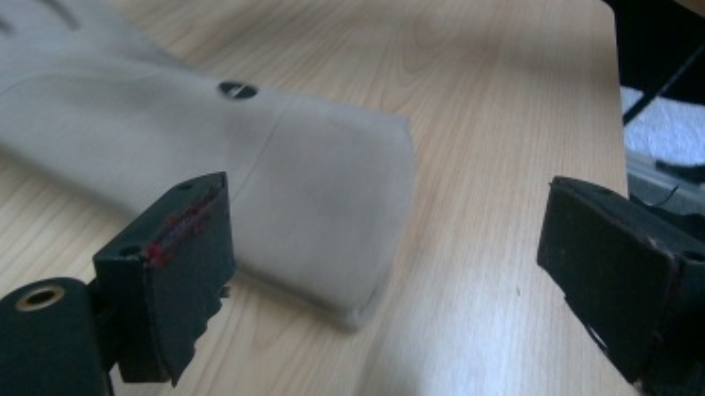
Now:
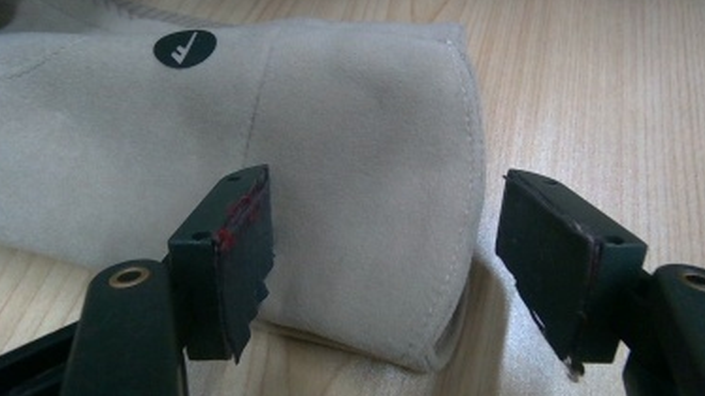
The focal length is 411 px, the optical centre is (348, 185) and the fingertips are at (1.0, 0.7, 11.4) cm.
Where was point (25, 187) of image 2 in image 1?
[108, 153]
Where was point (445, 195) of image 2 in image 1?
[387, 202]
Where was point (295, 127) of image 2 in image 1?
[290, 153]
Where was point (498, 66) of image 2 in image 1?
[434, 148]
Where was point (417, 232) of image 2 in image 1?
[365, 227]
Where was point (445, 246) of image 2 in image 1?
[383, 237]
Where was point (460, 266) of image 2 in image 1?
[390, 250]
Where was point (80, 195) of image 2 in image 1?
[143, 164]
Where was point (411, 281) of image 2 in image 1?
[358, 254]
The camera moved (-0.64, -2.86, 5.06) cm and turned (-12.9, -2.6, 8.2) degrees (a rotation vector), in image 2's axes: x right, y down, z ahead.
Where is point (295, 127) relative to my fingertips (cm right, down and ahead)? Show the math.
Match in image 1: (290, 153)
Lens distortion: small
With the camera's turn undone = (290, 153) rotated by (12.9, 2.6, -8.2) degrees = (296, 65)
Disparity in y = 65 - 127 = -62 px
Pixels from centre = 65 - 185 = -120 px
Depth = (focal length × move down - pixels from centre × move ahead) / disparity = (411 × (-2.86) - (-120) × 5.06) / (-62) = (-1175.46 - (-607.2)) / (-62) = -568.26 / (-62) = 9.2 cm
Right of the camera = (x - centre x) × depth / focal length = (295 - 348) × 9.2 / 411 = -1.2 cm
Down from the camera = (y - centre y) × depth / focal length = (127 - 185) × 9.2 / 411 = -1.3 cm
Offset = (right, down, depth) - fingertips = (-1.2, -1.3, 9.2) - (1.0, 0.7, 11.4) = (-2.2, -2.0, -2.2) cm
If I closed now, would that point be between the fingertips? no
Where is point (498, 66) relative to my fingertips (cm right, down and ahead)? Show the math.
Match in image 1: (434, 148)
Lens distortion: small
With the camera's turn undone = (434, 148) rotated by (12.9, 2.6, -8.2) degrees = (445, 36)
Disparity in x = 445 - 498 = -53 px
Pixels from centre = 445 - 348 = 97 px
Depth = (focal length × move right - pixels from centre × move ahead) / disparity = (411 × (-0.64) - 97 × 5.06) / (-53) = (-263.04 - 490.82) / (-53) = -753.86 / (-53) = 14.2 cm
Right of the camera = (x - centre x) × depth / focal length = (498 - 348) × 14.2 / 411 = 5.2 cm
Down from the camera = (y - centre y) × depth / focal length = (66 - 185) × 14.2 / 411 = -4.1 cm
Offset = (right, down, depth) - fingertips = (5.2, -4.1, 14.2) - (1.0, 0.7, 11.4) = (4.2, -4.8, 2.8) cm
If I closed now, would that point be between the fingertips? no
